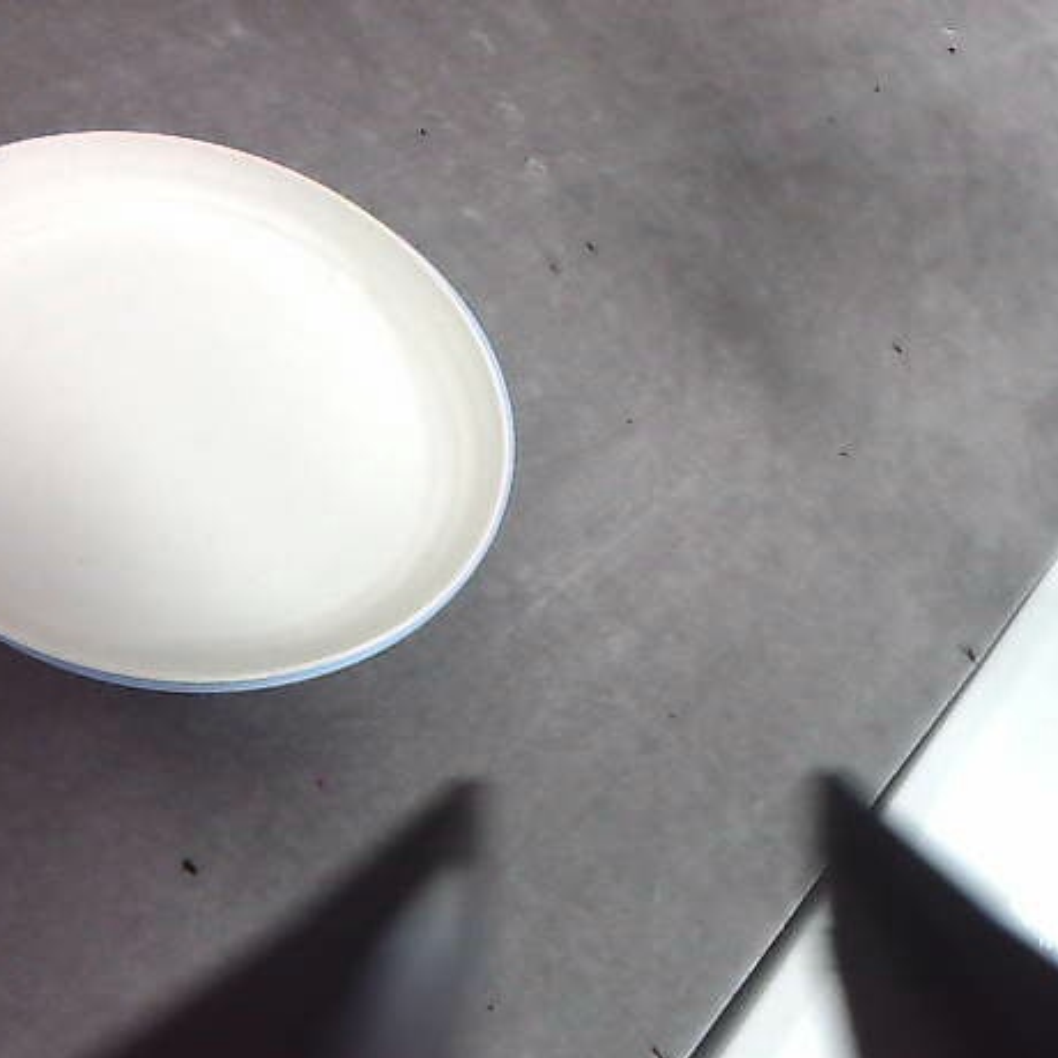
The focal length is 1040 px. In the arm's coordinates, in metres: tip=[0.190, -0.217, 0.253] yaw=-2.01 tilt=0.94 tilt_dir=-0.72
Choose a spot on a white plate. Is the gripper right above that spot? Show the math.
White plate: pixel (208, 415)
Going straight down, the gripper lands at: (381, 1024)
Gap right in the picture: about -0.081 m
Gap up in the picture: about 0.165 m
Picture right, in the arm's axes = (cos(yaw), sin(yaw)) = (cos(-2.01), sin(-2.01)) = (-0.425, -0.905)
Picture up, in the arm's axes = (-sin(yaw), cos(yaw)) = (0.905, -0.425)
Move = gap right * picture right + gap up * picture up = -0.081 * (-0.425, -0.905) + 0.165 * (0.905, -0.425) = (0.184, 0.003) m
Goal = tip + move = (0.190, -0.217) + (0.184, 0.003) = (0.374, -0.214) m
Length of the move = sqrt(0.184^2 + 0.003^2) = 0.184 m
Lined up (within 0.02 m)? 0.184 >= 0.02, so no
